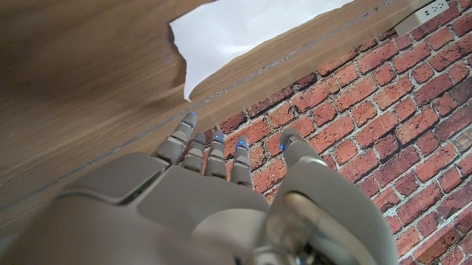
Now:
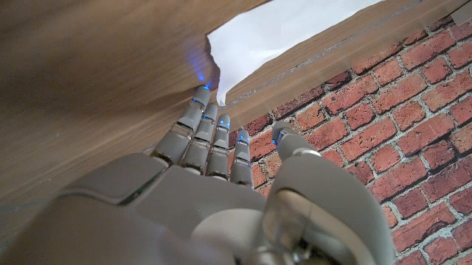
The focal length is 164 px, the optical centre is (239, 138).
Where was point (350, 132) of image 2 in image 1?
[316, 128]
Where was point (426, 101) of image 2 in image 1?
[377, 100]
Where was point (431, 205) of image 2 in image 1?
[381, 190]
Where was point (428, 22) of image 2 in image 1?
[377, 32]
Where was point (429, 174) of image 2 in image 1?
[380, 164]
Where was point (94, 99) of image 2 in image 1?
[56, 98]
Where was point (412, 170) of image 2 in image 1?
[367, 160]
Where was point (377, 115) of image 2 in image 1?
[339, 113]
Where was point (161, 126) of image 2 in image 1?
[130, 125]
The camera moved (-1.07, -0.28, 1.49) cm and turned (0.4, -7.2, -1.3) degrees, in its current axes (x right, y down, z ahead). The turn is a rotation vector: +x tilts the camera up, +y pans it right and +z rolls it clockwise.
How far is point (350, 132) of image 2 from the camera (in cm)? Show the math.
In image 1: (316, 128)
Lens distortion: small
Without the rotation = (316, 128) rotated by (-0.4, 7.2, 1.3) degrees = (343, 131)
Disparity in x = 343 − 350 = -7 px, too small to triangulate
Depth by eye ≈ 50.4 cm
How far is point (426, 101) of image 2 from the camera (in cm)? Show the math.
In image 1: (377, 100)
Lens distortion: small
Without the rotation = (377, 100) rotated by (-0.4, 7.2, 1.3) degrees = (417, 100)
Disparity in x = 417 − 426 = -9 px, too small to triangulate
Depth by eye ≈ 50.5 cm
